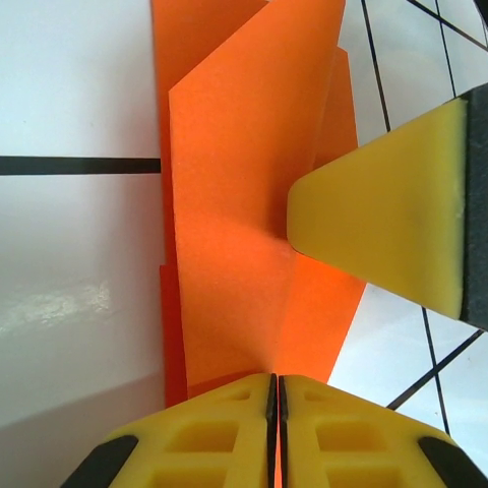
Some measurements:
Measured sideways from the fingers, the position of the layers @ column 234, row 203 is 1.1 cm to the left.
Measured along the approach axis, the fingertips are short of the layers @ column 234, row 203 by 2.7 cm.
